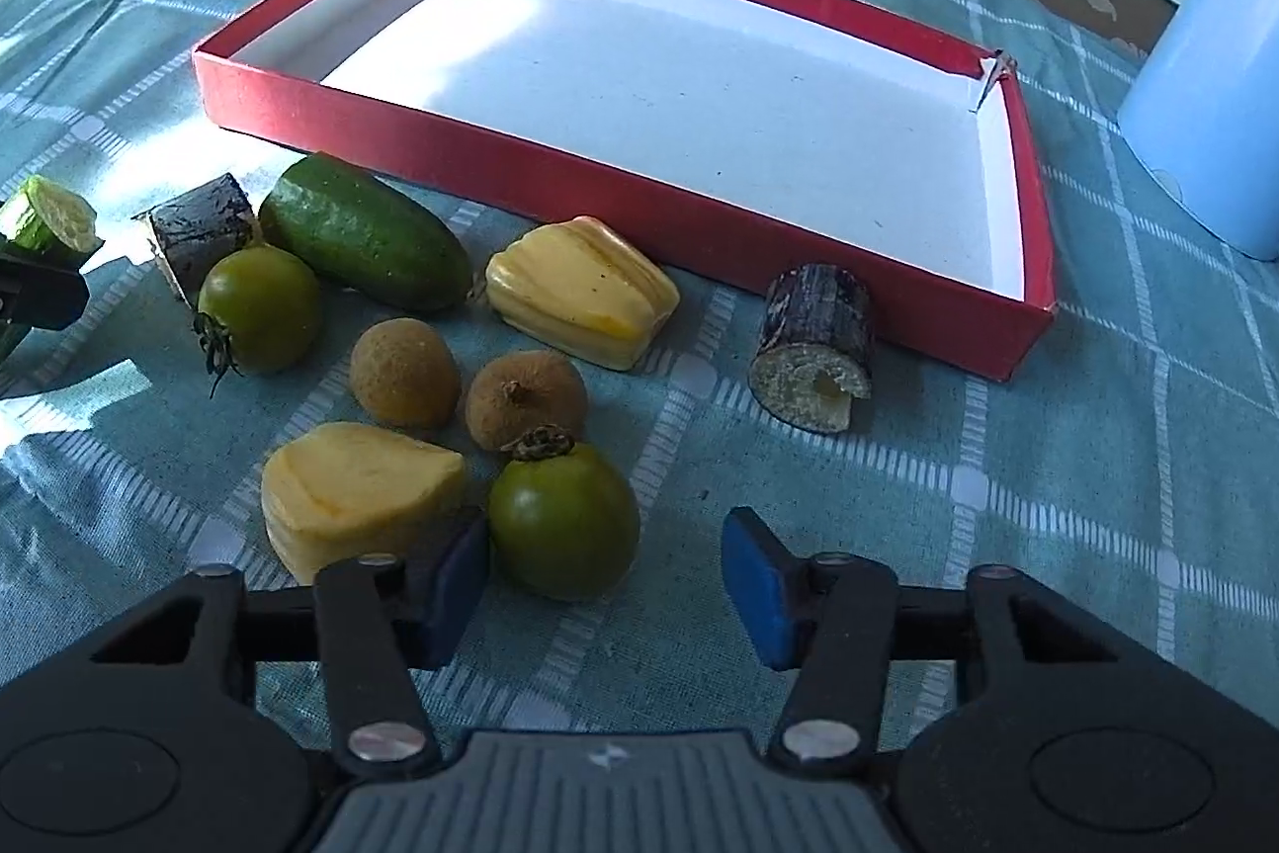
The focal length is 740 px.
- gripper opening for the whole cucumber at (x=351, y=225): 31 millimetres
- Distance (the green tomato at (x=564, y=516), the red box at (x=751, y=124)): 202 millimetres
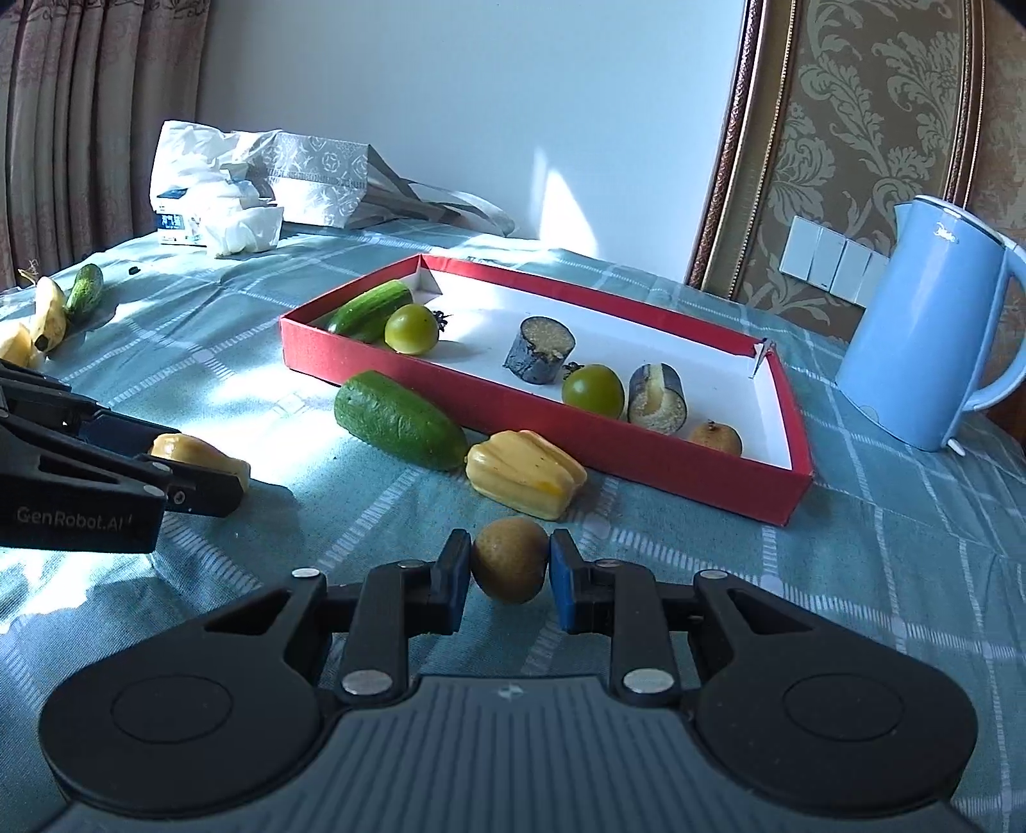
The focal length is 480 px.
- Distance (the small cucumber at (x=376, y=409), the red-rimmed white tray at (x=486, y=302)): 216 millimetres
